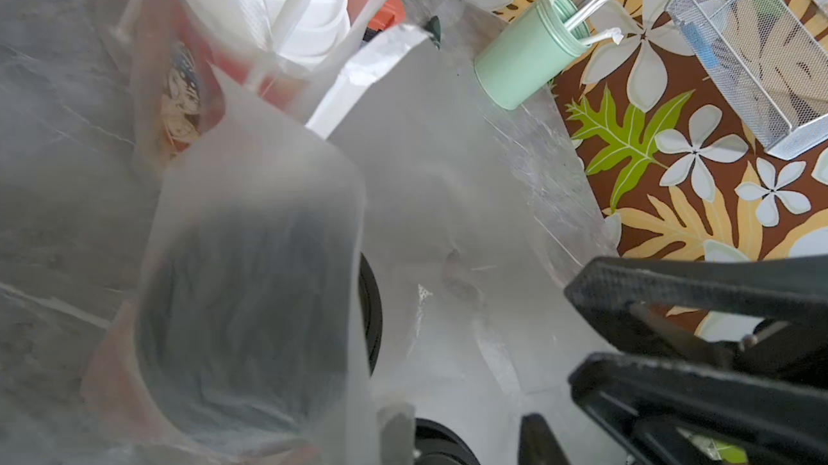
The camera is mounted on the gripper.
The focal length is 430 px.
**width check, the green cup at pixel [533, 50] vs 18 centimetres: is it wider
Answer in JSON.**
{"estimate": false}

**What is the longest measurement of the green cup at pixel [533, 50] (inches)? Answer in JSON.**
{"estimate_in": 6.0}

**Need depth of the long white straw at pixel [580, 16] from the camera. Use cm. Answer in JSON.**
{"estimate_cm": 67.3}

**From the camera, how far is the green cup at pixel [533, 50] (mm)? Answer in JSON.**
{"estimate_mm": 635}

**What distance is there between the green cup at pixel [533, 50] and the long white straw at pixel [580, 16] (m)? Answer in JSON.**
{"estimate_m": 0.108}

